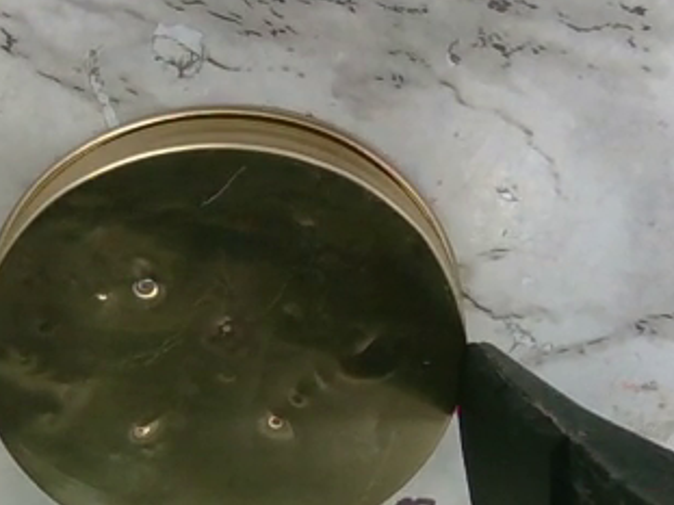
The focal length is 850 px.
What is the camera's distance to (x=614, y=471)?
9.2cm

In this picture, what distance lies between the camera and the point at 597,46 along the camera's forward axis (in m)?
0.138

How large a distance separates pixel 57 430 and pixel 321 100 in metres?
0.071

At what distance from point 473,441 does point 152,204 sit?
0.222ft

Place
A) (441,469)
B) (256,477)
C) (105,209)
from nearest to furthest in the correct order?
(105,209)
(256,477)
(441,469)

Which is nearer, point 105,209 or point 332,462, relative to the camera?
point 105,209

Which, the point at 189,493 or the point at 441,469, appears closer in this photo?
the point at 189,493

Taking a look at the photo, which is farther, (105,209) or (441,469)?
(441,469)

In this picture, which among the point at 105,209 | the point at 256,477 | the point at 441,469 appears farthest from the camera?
the point at 441,469

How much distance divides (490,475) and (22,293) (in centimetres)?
7.9

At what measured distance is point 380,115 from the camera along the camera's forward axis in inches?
5.48

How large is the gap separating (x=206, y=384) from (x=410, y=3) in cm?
6.9

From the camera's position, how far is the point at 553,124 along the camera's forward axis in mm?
143

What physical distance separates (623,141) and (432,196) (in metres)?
0.033

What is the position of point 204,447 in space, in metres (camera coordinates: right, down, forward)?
(-0.023, 0.034, 0.146)

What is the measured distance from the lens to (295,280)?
13.5cm

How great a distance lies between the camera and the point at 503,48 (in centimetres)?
13.6

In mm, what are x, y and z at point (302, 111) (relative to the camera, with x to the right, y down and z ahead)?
(-6, -23, 137)

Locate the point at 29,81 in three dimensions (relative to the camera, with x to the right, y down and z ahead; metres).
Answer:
(-0.048, -0.027, 0.130)

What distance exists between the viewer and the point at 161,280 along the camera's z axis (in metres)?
0.132

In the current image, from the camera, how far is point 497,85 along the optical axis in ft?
0.455

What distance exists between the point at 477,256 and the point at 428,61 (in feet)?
0.120

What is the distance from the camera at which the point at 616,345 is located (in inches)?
6.47
